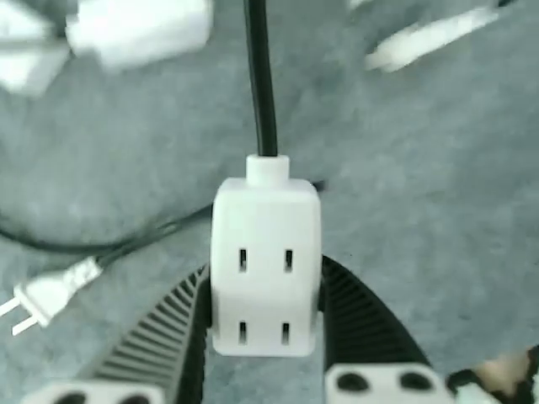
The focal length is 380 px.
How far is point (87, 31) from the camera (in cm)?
14.6
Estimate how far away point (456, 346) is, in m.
0.214
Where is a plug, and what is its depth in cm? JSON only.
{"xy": [266, 227], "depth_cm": 10.2}
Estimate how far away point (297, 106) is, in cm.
16.0
